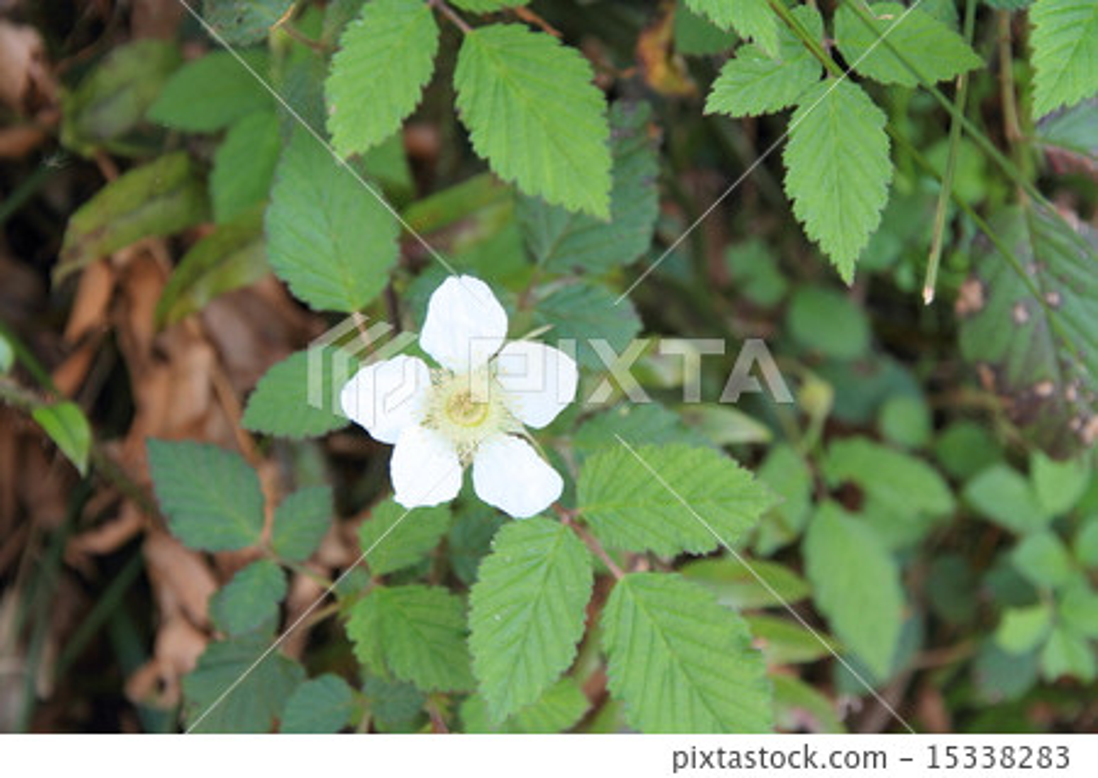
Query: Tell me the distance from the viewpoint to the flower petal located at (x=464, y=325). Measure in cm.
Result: about 28.4 centimeters
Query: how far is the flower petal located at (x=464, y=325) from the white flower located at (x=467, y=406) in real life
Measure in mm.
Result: about 17 millimeters
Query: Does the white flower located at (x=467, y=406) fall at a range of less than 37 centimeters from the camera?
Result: yes
